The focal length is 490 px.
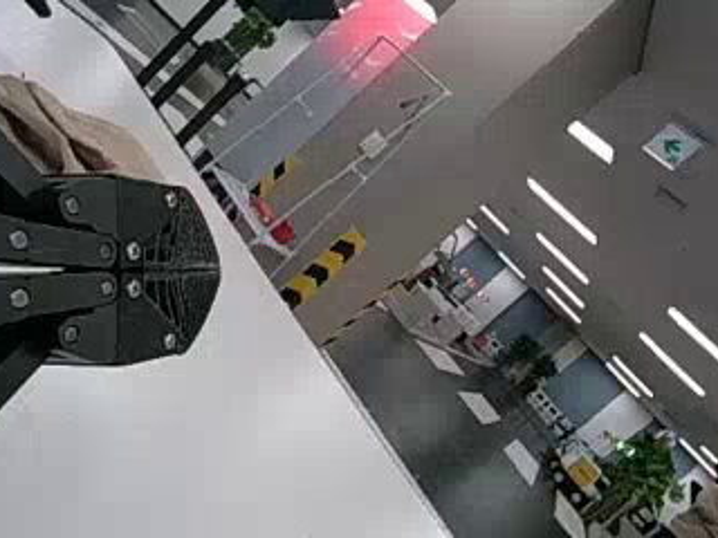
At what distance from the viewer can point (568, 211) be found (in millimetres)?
6252

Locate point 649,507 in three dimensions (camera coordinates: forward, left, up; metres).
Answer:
(7.418, -4.583, -3.773)

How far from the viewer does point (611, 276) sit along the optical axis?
6.86m

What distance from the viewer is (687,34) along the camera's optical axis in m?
2.37

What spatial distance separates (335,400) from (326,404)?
31 mm

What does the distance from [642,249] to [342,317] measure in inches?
149.01

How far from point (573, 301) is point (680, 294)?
16.616 ft

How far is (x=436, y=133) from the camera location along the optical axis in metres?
2.46

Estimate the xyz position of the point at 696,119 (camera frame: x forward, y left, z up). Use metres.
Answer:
(2.798, -2.025, 0.895)

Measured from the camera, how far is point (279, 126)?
284.1 centimetres

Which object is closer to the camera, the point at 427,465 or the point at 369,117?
the point at 369,117

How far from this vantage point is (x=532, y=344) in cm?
1117.3

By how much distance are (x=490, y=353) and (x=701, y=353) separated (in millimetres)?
5542

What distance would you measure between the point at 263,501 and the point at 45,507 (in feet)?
0.54

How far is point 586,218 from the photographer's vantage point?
5841 mm

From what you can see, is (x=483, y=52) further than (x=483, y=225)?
No

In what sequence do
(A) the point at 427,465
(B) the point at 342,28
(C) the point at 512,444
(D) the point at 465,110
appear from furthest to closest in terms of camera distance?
(C) the point at 512,444
(A) the point at 427,465
(B) the point at 342,28
(D) the point at 465,110

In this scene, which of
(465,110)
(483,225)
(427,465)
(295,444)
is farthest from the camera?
(483,225)

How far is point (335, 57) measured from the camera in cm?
287.6

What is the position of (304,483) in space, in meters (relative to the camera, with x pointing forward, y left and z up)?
(0.441, 0.049, -0.193)

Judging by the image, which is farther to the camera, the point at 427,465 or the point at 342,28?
the point at 427,465

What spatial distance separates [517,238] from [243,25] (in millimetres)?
6772

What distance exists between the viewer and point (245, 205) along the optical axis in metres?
2.40
